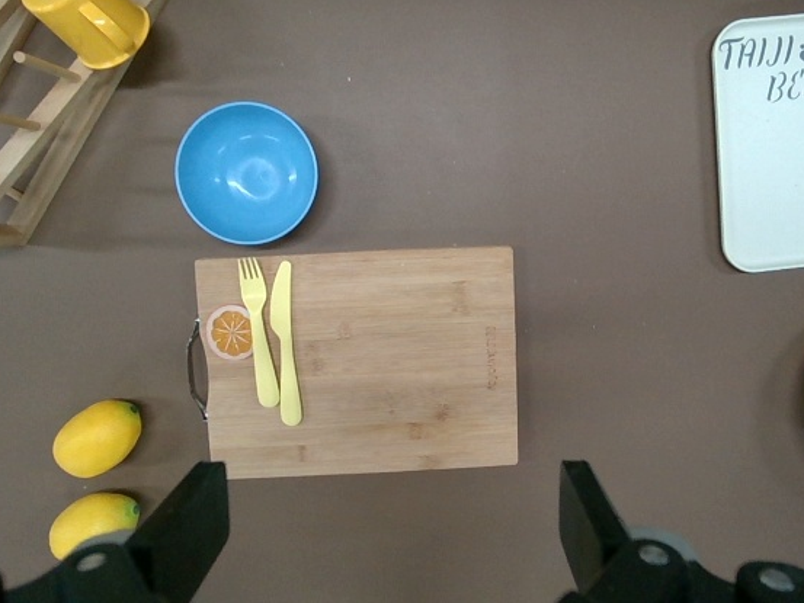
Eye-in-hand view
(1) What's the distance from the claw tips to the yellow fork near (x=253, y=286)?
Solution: Roughly 0.448 meters
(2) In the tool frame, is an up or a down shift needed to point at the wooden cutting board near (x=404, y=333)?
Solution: Down
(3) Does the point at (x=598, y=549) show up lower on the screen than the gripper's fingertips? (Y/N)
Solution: Y
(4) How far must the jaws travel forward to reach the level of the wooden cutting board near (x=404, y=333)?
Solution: Roughly 0.422 meters
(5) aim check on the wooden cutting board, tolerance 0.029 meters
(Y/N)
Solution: N
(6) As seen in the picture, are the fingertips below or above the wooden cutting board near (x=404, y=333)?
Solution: Below
